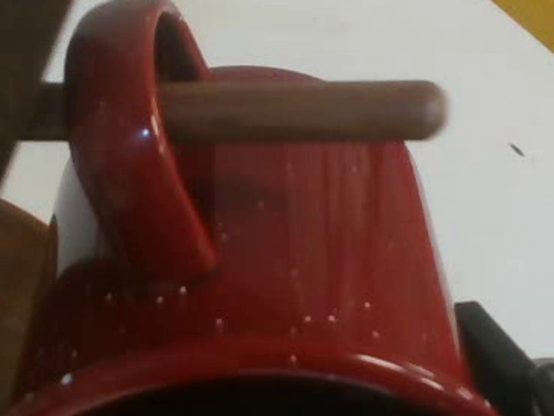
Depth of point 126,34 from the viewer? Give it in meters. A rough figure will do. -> 0.13m
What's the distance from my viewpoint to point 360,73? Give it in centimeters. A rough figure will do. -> 43cm
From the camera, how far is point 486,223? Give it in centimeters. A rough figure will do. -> 40cm
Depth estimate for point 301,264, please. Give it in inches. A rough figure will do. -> 5in
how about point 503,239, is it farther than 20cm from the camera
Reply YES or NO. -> YES
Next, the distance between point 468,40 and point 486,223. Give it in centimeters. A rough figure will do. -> 13cm
